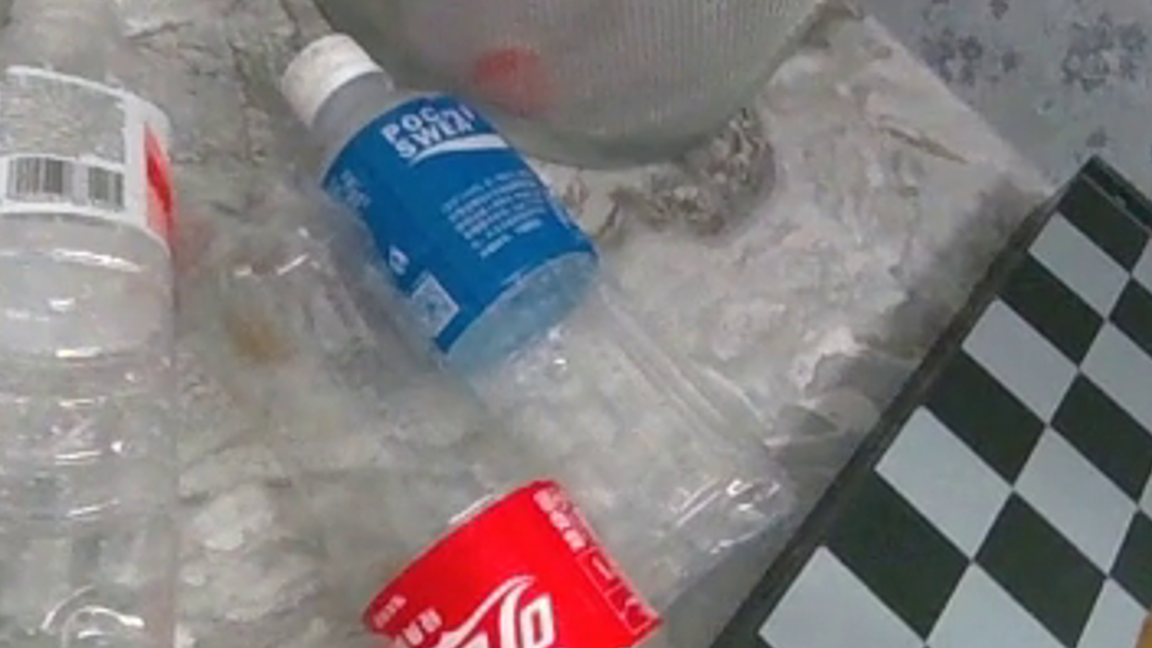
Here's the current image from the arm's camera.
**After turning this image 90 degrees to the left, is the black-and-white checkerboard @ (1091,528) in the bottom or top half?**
top

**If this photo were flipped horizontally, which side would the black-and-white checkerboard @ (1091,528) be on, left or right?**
left

